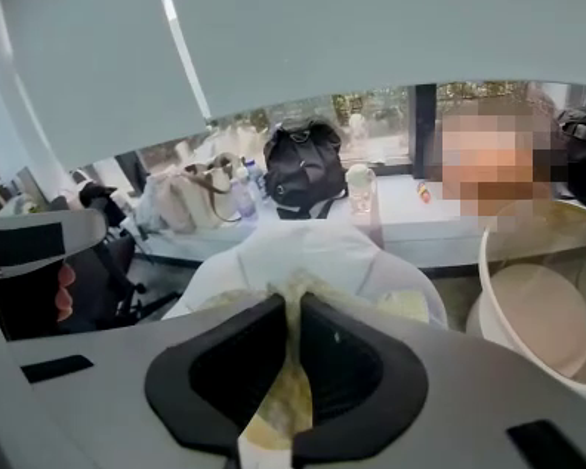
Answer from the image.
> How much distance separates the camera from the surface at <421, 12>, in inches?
Around 14.9 inches
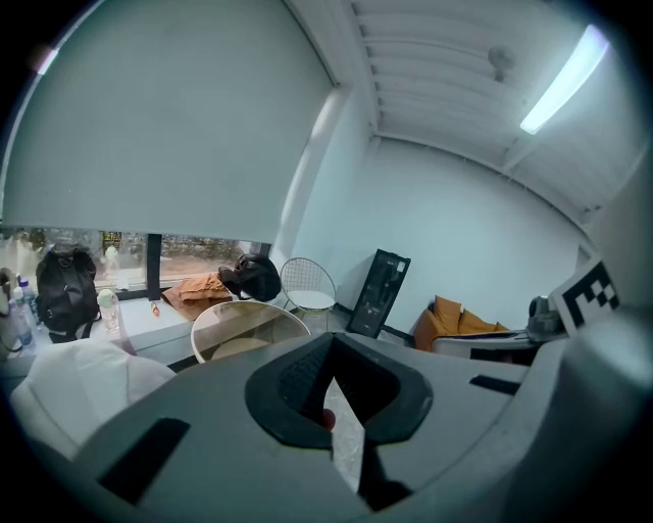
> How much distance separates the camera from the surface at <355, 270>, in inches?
Around 82.5 inches
